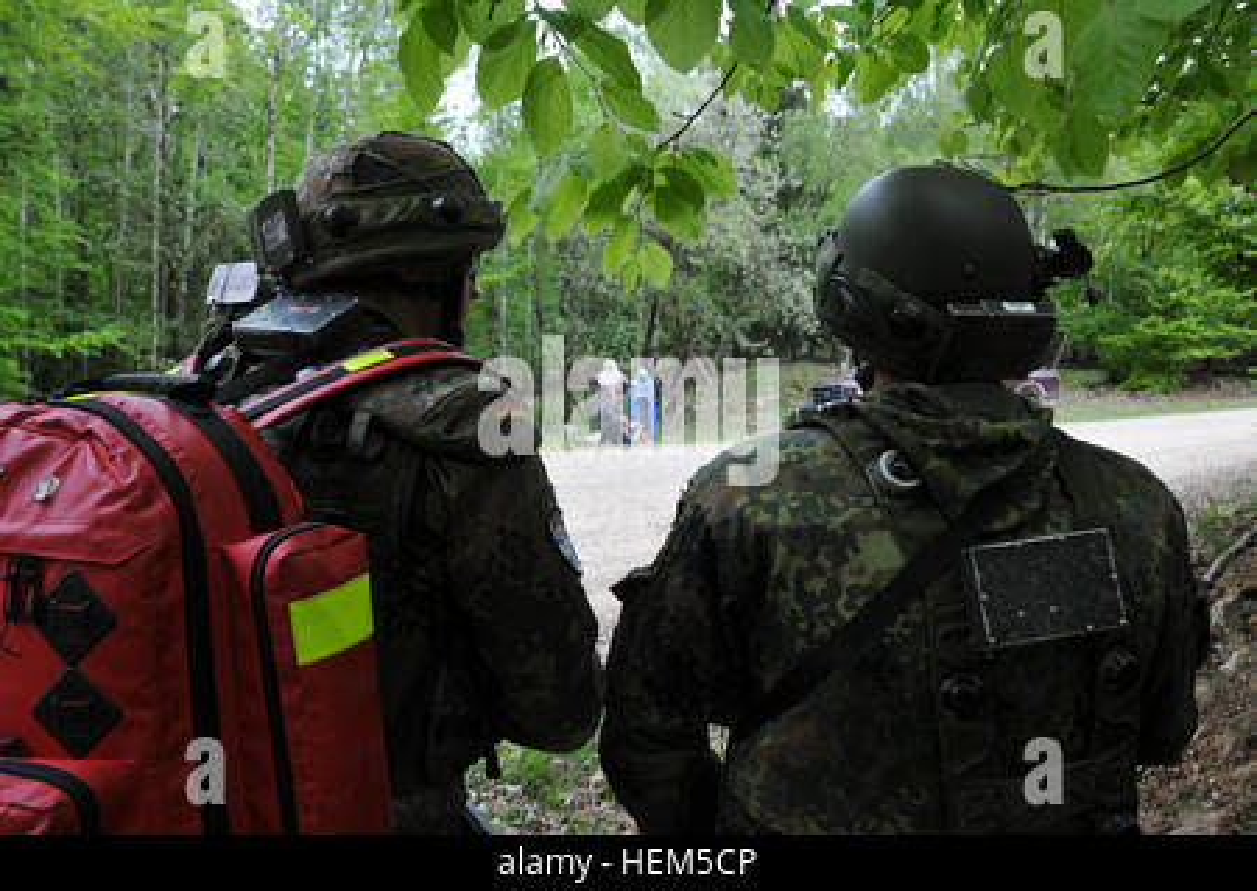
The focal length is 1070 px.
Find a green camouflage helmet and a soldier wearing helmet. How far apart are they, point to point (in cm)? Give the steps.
Green camouflage helmet: pixel (392, 210), depth: about 130.6 cm
Soldier wearing helmet: pixel (420, 467), depth: about 116.2 cm
Offset across the image: about 31.7 cm
Depth offset = 130.6 - 116.2 = 14.4 cm
Total distance = sqrt(offset across the image^2 + depth offset^2) = sqrt(31.7^2 + 14.4^2) = 34.8 cm
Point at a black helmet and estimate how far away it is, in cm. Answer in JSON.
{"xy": [942, 277], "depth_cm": 118.1}
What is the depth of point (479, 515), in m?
1.178
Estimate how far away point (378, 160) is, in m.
1.333
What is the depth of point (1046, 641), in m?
1.058
